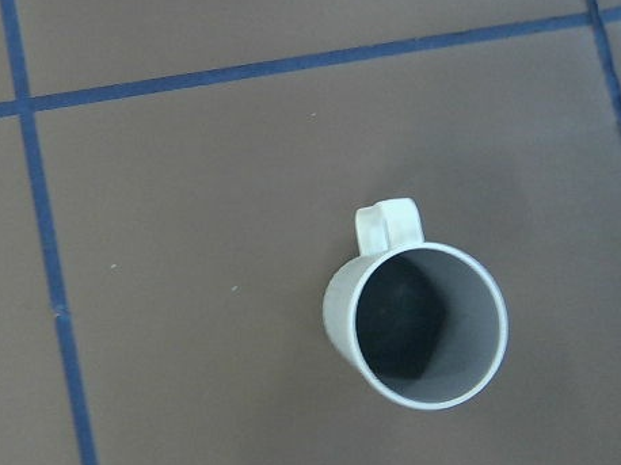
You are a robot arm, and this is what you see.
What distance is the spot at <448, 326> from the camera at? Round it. 40 cm
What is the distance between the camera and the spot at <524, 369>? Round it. 43 cm
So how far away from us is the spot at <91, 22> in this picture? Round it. 40 cm
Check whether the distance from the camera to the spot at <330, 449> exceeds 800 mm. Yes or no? no
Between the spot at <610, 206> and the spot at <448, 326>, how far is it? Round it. 15 cm
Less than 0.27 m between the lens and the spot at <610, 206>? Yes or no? no
